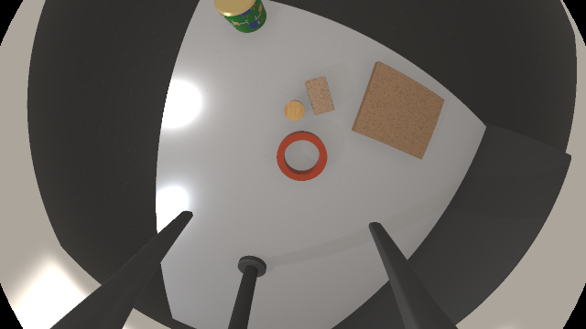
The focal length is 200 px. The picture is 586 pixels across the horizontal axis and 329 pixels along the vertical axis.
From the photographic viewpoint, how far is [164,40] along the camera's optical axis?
2.821 ft

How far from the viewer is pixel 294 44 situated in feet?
1.144

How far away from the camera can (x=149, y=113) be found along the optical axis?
3.355 feet

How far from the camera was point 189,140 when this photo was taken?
425 millimetres

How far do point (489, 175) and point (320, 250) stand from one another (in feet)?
1.769

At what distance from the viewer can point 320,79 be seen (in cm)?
34.7

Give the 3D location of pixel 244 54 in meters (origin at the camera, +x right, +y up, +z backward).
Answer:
(-0.102, 0.230, -0.357)

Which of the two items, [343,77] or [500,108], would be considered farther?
[500,108]

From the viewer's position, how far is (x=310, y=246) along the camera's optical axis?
52.2cm

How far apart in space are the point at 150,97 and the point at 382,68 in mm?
1297

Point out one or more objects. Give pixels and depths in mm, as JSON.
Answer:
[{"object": "box", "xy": [320, 95], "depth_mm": 359}, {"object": "cylinder", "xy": [294, 111], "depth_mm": 364}, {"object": "can", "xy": [243, 14], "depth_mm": 244}]

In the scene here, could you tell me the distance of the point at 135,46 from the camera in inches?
33.64

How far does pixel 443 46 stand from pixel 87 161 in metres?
3.055

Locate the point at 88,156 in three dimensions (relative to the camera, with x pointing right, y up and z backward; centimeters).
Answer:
(-195.7, 7.4, -114.8)

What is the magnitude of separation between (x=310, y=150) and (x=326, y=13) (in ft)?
2.877

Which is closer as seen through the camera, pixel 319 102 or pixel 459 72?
pixel 319 102

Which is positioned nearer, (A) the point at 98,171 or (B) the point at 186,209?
(B) the point at 186,209

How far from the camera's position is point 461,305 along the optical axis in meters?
0.269
